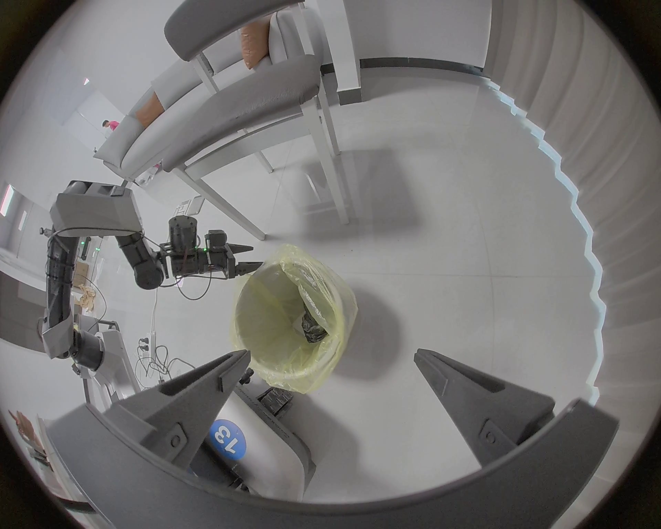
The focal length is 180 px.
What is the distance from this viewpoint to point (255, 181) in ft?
2.637

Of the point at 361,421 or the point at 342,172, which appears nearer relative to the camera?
the point at 361,421

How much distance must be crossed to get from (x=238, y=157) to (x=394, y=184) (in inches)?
20.86

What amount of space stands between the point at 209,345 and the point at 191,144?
2.312 feet

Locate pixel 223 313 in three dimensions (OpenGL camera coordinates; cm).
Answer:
(-42.6, -19.1, -63.3)

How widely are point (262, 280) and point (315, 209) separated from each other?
0.393 m

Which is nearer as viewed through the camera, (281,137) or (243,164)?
(281,137)

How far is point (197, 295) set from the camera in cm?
69.4

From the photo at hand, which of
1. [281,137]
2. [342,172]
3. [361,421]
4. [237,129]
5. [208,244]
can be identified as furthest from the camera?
[342,172]

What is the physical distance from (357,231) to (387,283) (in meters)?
0.200

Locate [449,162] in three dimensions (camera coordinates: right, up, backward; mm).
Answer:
(490, 421, -586)

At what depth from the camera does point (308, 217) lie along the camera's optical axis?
0.658 m

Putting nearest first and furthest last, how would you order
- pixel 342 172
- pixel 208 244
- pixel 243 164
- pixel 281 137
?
1. pixel 281 137
2. pixel 208 244
3. pixel 342 172
4. pixel 243 164

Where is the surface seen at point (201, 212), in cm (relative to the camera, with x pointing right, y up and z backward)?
(-72.8, 30.1, -85.4)

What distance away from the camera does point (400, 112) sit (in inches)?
28.94

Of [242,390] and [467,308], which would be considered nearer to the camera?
[242,390]

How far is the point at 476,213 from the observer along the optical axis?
19.95 inches

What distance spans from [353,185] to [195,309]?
2.836 ft

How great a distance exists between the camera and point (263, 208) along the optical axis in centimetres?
73.2

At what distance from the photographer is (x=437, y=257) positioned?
504 mm

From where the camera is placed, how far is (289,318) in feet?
1.585

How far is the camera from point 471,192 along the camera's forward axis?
530 millimetres

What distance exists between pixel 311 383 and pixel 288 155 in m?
0.944
